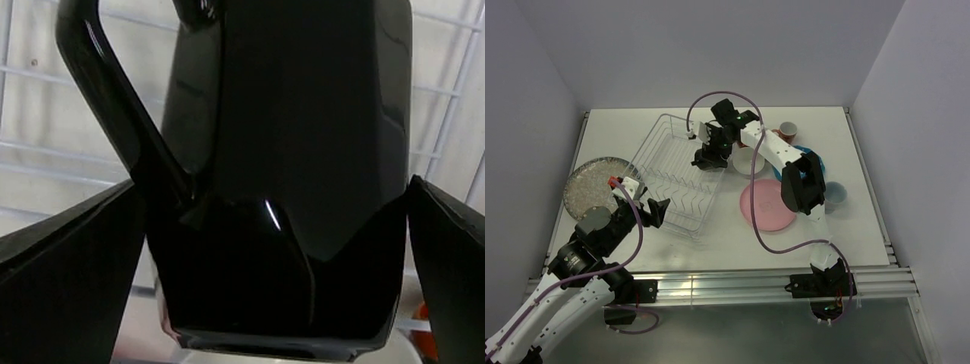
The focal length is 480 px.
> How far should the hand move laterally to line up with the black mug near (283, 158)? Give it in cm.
Right: 0.3 cm
